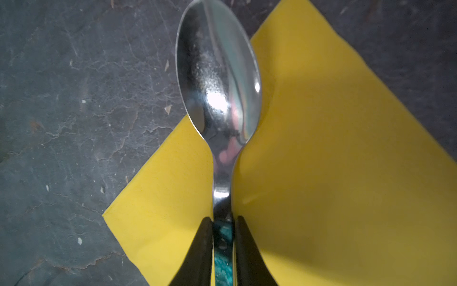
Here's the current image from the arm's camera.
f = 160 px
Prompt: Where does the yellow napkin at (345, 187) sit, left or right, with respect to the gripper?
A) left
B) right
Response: B) right

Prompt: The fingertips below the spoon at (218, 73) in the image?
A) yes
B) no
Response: A) yes

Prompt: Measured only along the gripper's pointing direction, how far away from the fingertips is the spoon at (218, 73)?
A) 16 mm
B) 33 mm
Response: A) 16 mm

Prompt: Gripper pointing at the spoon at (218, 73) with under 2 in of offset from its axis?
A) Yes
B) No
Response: B) No

